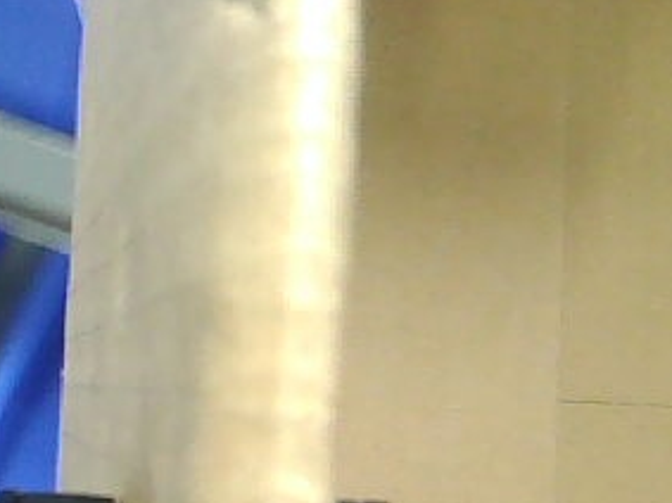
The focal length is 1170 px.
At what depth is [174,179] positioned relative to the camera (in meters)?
0.101

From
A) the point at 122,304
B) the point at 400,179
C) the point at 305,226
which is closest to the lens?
the point at 305,226

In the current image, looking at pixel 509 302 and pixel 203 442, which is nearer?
pixel 203 442

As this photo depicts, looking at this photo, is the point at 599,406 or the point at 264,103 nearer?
the point at 264,103

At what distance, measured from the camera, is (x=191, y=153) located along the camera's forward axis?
0.316ft

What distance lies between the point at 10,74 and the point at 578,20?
319 mm

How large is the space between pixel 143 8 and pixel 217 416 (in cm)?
6.3

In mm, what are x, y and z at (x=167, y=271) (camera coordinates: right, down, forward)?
(-14, 2, 100)

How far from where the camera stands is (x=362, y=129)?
325 mm

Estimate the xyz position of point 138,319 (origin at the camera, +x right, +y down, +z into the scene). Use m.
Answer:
(-0.019, 0.007, 0.113)

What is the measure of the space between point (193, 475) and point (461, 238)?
253 millimetres

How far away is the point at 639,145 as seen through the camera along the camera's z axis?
0.355 meters

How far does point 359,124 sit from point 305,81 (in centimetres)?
24.3

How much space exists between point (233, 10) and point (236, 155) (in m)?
0.013

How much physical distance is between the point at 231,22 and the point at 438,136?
245 mm

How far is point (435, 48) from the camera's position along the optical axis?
33.6 centimetres

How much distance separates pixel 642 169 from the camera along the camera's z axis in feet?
1.164

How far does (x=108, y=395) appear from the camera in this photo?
129mm

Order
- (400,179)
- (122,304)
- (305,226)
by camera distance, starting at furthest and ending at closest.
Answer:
(400,179) > (122,304) > (305,226)

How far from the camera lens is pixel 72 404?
17.9 centimetres

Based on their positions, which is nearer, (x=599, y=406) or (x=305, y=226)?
(x=305, y=226)

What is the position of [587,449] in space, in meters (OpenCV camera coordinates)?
(0.069, 0.055, 0.335)

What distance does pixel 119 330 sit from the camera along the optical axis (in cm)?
12.6
